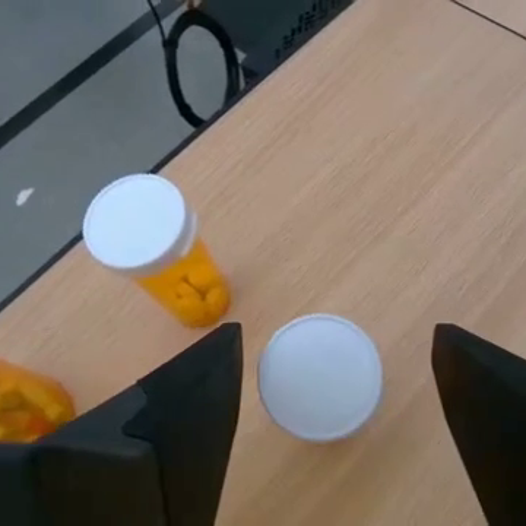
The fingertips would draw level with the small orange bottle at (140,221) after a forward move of 12 mm.
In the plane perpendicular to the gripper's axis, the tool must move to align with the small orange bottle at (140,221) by 46 mm to the left and 27 mm up.
